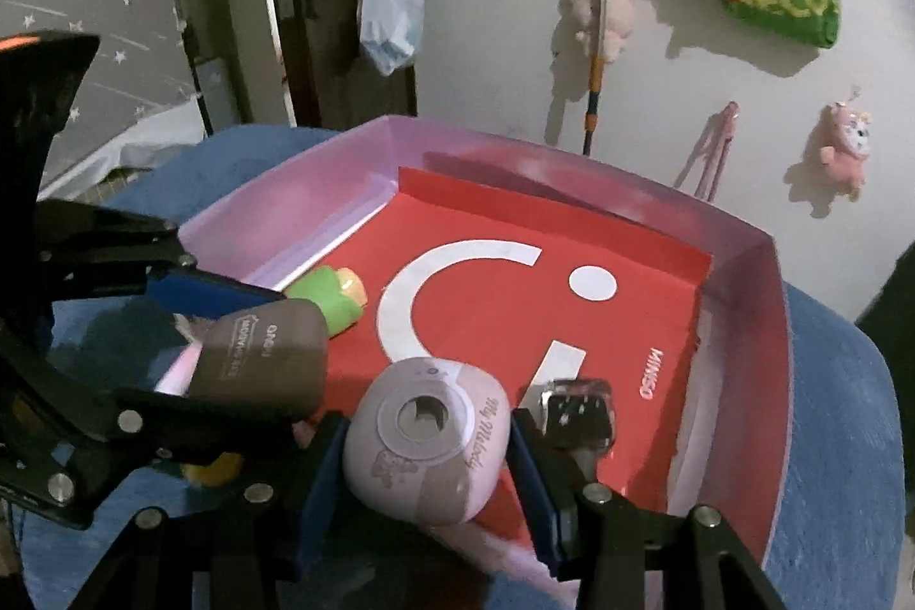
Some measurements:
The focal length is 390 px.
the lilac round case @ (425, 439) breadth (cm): 4.5
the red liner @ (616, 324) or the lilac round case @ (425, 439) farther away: red liner
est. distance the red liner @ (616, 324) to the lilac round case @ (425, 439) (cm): 16.5
